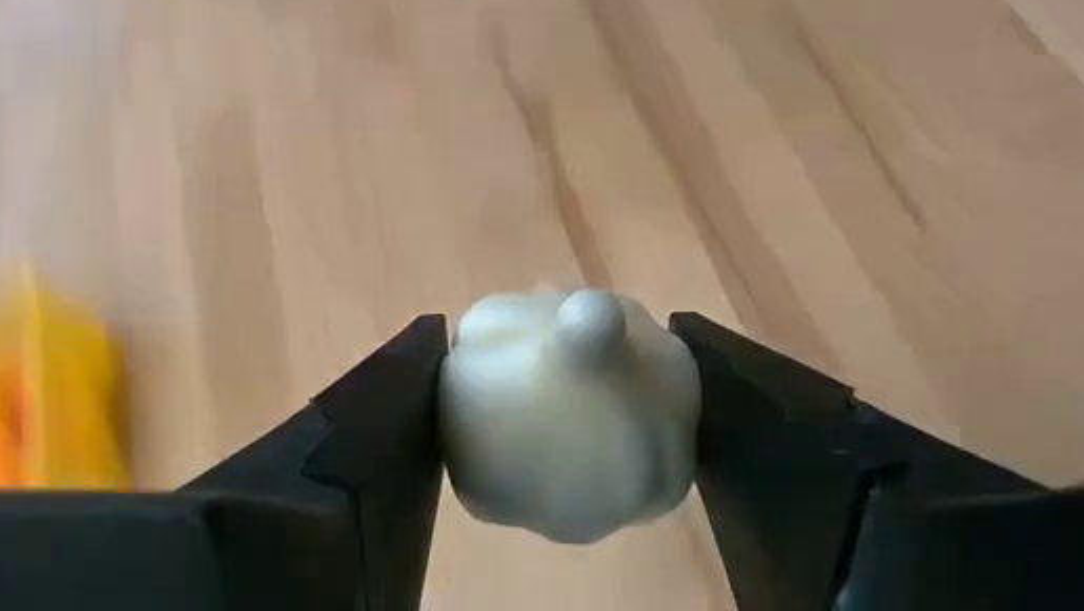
How about the garlic bulb at pixel (569, 399), does it exceed 0.021 metres across? yes
What depth does the camera see the garlic bulb at pixel (569, 399) at? In m, please. roughly 0.083 metres
